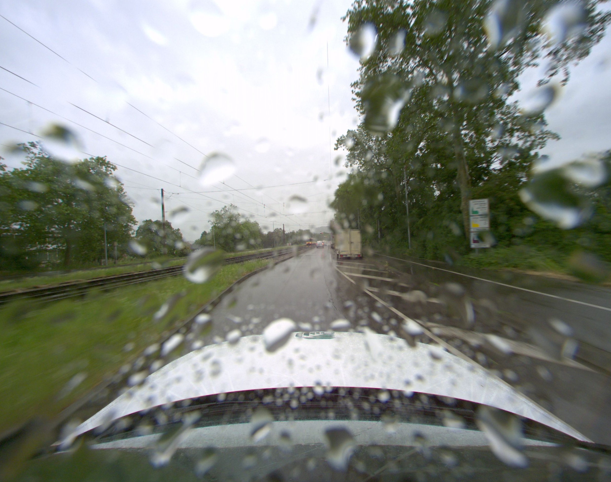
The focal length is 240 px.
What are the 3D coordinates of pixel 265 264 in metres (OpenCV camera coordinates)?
(-2.47, 1.45, 14.80)

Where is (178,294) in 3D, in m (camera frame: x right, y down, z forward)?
(-2.87, 1.20, 5.49)

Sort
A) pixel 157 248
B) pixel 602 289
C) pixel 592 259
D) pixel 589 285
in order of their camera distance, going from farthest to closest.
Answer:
pixel 157 248 > pixel 592 259 > pixel 589 285 > pixel 602 289

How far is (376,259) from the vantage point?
16625mm

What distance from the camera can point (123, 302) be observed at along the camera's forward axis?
186 inches

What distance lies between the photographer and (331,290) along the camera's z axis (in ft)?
24.0

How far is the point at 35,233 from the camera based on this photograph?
27020mm

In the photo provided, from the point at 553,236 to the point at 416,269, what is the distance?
5.40 meters

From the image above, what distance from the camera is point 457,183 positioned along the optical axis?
11.3 meters

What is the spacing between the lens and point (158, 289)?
6486 millimetres

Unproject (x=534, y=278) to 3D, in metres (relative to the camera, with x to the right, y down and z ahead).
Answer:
(9.66, 1.57, 9.82)

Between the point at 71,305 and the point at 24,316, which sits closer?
the point at 24,316

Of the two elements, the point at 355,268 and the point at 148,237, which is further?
the point at 148,237

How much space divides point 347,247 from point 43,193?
30.7 meters

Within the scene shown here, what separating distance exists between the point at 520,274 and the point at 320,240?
49.3 metres

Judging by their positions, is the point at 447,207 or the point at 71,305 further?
the point at 447,207

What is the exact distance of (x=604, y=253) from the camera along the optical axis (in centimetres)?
864

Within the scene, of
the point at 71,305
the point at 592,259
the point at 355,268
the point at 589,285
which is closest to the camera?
the point at 71,305

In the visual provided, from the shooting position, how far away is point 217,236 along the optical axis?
215 feet

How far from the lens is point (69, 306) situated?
4.47 metres

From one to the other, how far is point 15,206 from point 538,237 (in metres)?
40.8

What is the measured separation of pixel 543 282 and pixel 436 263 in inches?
156

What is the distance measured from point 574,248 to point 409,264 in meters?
6.05
